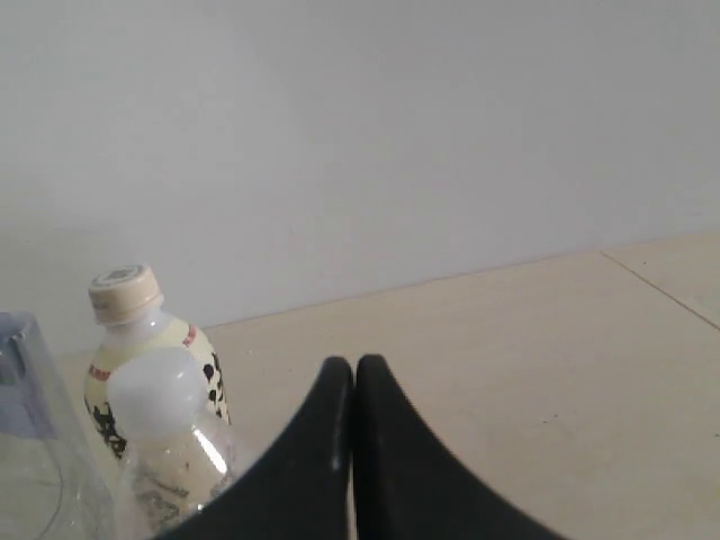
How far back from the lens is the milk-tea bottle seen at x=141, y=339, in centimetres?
approx. 26.0 centimetres

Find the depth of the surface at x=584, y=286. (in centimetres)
approx. 62.6 centimetres

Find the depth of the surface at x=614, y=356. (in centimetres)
approx. 49.4 centimetres

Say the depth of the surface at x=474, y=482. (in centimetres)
approx. 7.4 centimetres

